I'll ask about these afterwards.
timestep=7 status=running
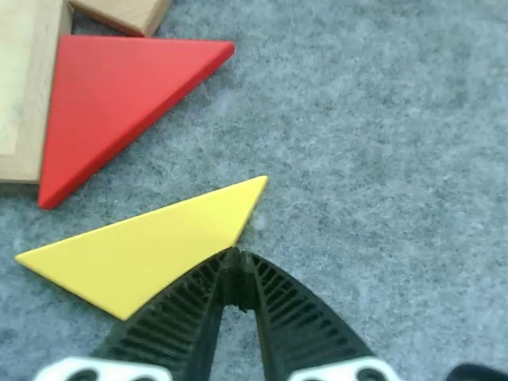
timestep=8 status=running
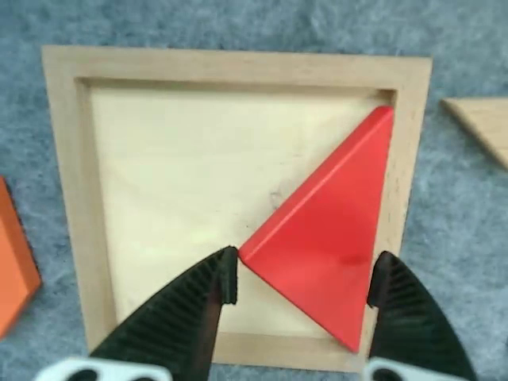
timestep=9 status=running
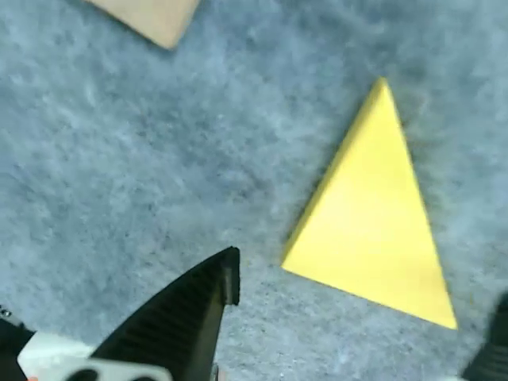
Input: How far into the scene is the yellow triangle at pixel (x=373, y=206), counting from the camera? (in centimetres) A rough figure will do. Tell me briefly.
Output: Looks like 11 centimetres.
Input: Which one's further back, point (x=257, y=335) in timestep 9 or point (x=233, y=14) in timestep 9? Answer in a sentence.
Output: That would be point (x=257, y=335) in timestep 9.
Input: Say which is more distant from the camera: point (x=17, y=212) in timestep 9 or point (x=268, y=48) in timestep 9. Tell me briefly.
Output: Looks like point (x=17, y=212) in timestep 9.
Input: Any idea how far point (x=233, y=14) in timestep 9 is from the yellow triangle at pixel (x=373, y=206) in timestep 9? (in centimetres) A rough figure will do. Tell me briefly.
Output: 7 centimetres
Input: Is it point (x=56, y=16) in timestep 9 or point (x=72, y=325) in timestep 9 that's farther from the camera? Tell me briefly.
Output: Point (x=72, y=325) in timestep 9, I'd say.
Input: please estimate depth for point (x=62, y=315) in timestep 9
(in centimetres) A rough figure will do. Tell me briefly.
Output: Roughly 19 centimetres.
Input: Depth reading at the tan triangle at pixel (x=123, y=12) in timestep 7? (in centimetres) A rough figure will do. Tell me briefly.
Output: About 14 centimetres from the camera.
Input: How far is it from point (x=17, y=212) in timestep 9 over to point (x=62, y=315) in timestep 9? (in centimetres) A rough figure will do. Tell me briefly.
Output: Straight line: 7 centimetres.
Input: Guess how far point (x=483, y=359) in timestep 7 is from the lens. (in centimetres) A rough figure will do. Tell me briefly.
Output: Estimated at 13 centimetres.
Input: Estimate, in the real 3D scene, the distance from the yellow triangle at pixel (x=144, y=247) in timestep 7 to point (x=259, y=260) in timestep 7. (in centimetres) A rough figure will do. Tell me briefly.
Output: Looks like 4 centimetres.
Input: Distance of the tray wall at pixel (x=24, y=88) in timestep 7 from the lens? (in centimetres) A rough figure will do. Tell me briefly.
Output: Looks like 13 centimetres.
